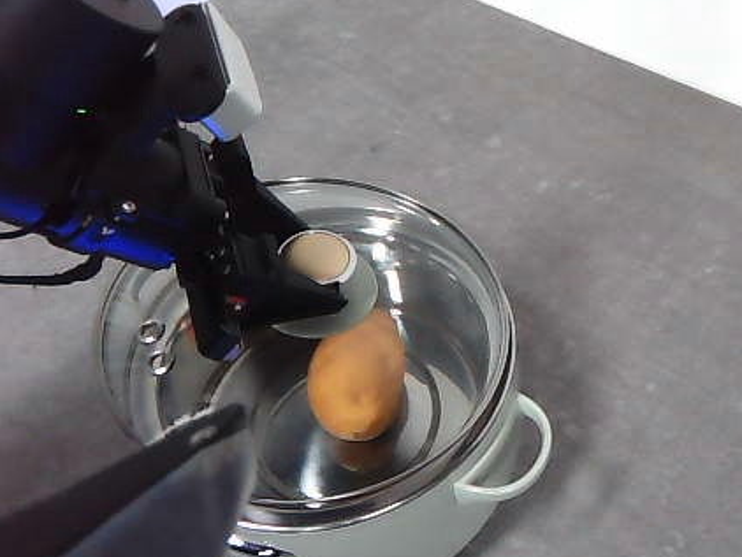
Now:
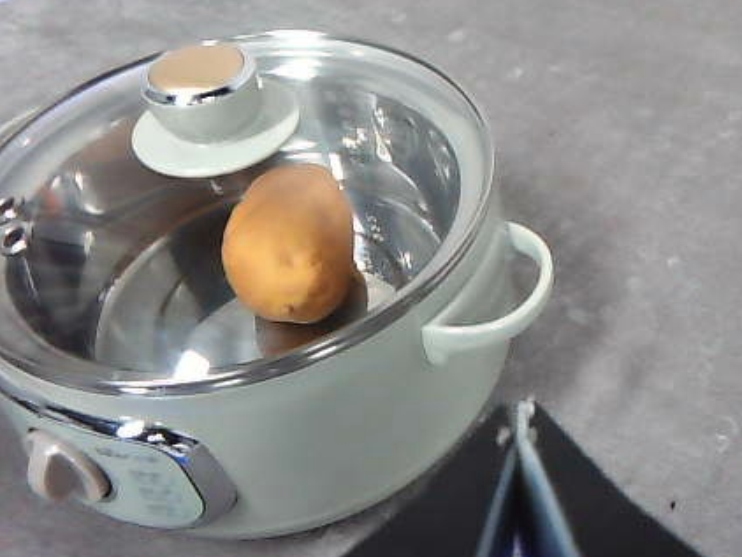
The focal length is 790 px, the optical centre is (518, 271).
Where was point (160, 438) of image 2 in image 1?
[268, 553]
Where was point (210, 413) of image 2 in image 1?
[306, 542]
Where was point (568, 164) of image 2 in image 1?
[577, 284]
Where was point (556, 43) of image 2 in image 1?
[578, 158]
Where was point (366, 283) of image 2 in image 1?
[407, 391]
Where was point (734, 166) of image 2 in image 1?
[712, 301]
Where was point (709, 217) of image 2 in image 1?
[685, 348]
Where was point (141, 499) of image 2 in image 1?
out of view
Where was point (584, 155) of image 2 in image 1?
[591, 277]
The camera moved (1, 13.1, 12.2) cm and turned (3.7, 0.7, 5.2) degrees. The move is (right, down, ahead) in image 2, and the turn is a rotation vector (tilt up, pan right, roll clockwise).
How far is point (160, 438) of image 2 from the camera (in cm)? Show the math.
Same point in image 1: (268, 553)
Lens distortion: small
Without the rotation = (268, 553) rotated by (-3.7, -0.7, -5.2) degrees = (280, 636)
Shift in y = 636 - 438 = 198 px
Pixels from centre = 636 - 271 = 365 px
Depth = (focal length * move down - pixels from centre * move ahead) / shift = (790 * 13.1 - 365 * 12.2) / 198 = (10349 - 4453) / 198 = 5896 / 198 = 29.8 cm
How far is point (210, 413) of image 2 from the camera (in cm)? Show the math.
Same point in image 1: (306, 542)
Lens distortion: small
Without the rotation = (306, 542) rotated by (-3.7, -0.7, -5.2) degrees = (319, 621)
Shift in y = 621 - 413 = 208 px
Pixels from centre = 621 - 271 = 350 px
Depth = (focal length * move down - pixels from centre * move ahead) / shift = (790 * 13.1 - 350 * 12.2) / 208 = (10349 - 4270) / 208 = 6079 / 208 = 29.2 cm
